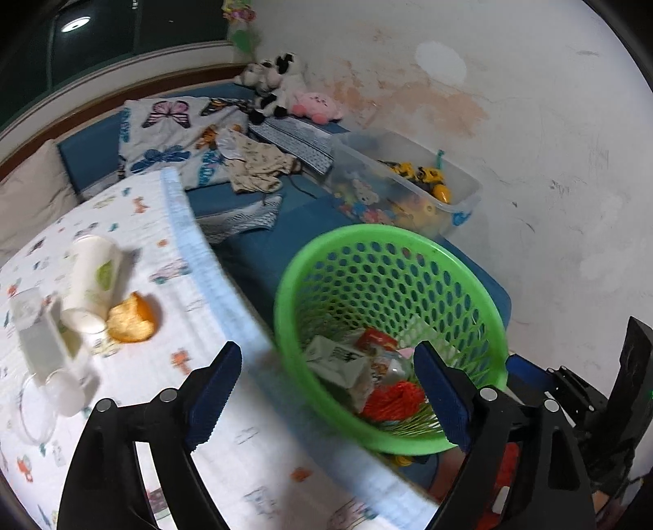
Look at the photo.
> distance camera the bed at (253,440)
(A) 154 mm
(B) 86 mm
(A)
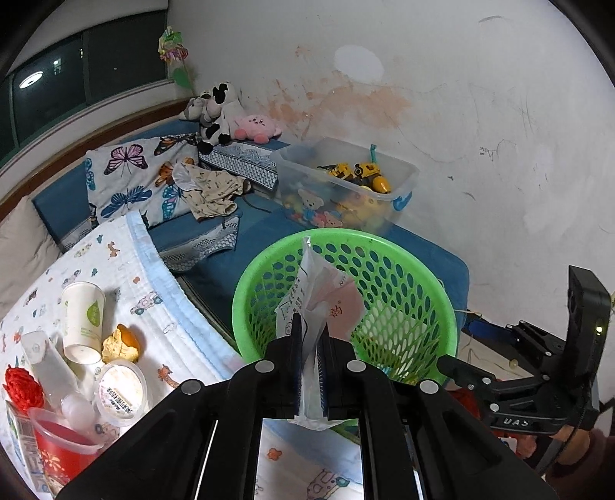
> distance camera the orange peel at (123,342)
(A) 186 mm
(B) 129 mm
(A)
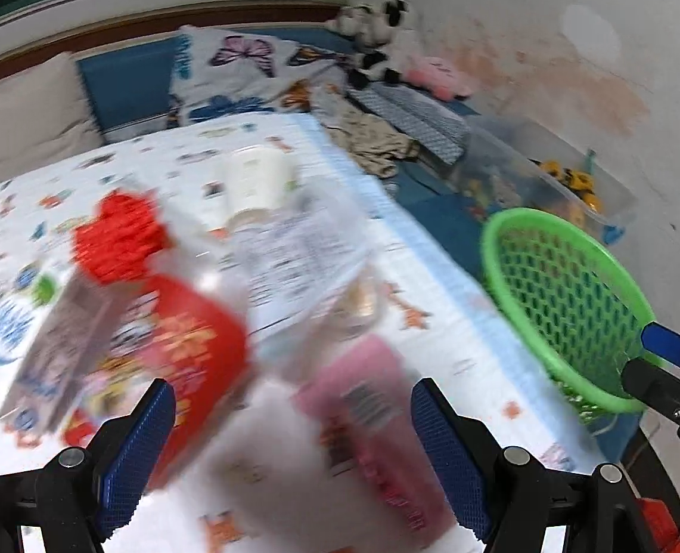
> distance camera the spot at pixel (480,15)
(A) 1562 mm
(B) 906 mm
(B)
